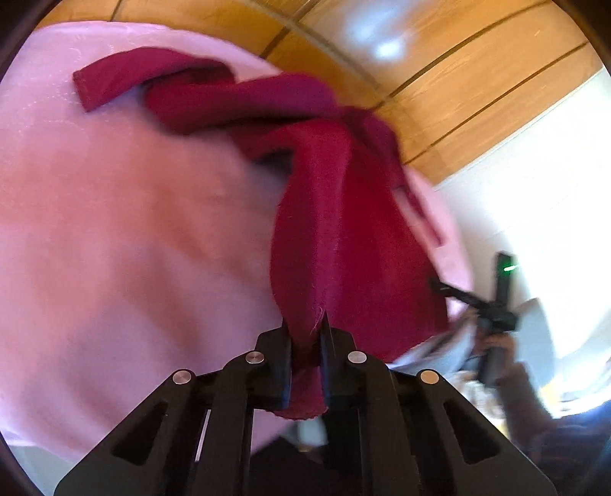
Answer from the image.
What depth would a depth sensor at the camera report for the pink sheet near (115, 229)?

11.9 centimetres

For the spot at pixel (145, 196) and the spot at pixel (383, 147), which is farther from the camera?

The spot at pixel (383, 147)

Relative to the spot at pixel (284, 66), how far back does the spot at pixel (474, 115) sit?

17.9 centimetres

What's the range from the camera to the spot at pixel (235, 324)?

15.4 centimetres

I wonder if the spot at pixel (164, 201) is further away from the camera than the spot at pixel (489, 167). Yes or no?

No

